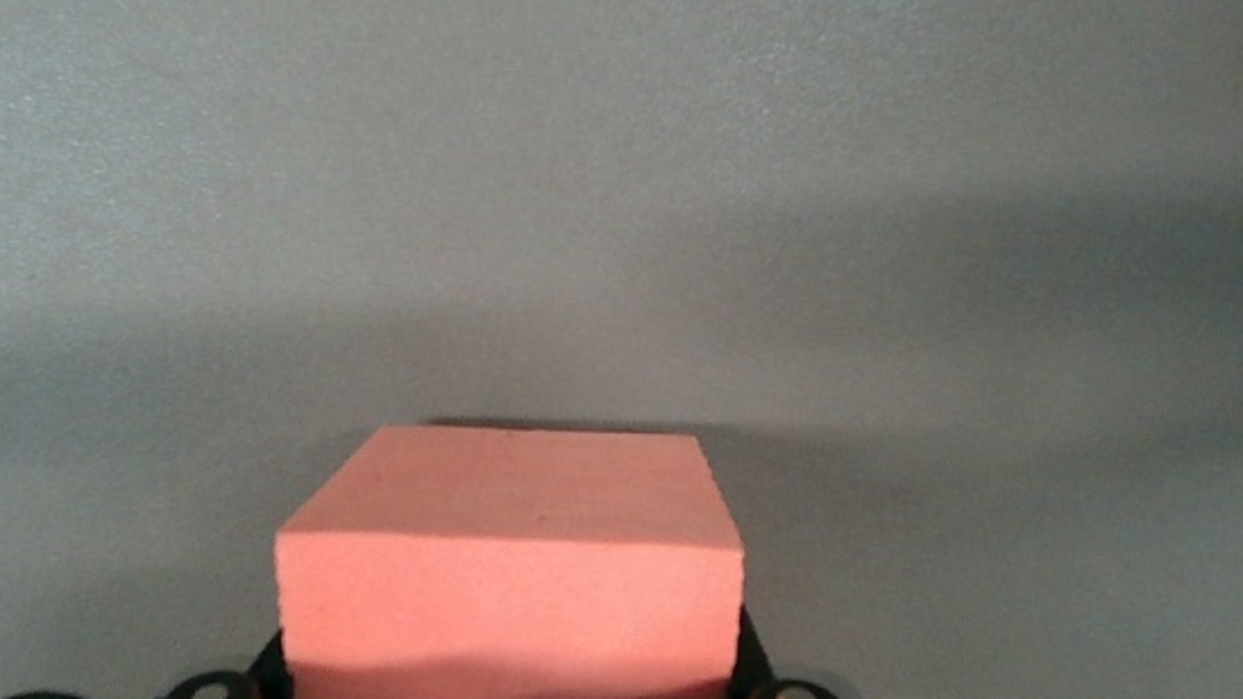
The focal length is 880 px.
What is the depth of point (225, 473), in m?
0.183
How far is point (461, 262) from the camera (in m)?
0.179
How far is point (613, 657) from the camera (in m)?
0.116
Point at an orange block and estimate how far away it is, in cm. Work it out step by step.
Pixel: (509, 602)
Edges: (284, 634), (736, 634)
Span in the image = 736 - 284 = 452 px
Actual span: about 6.0 cm
Distance = focal length * actual span / span in the image = 880 * 6.0 / 452 = 11.7 cm
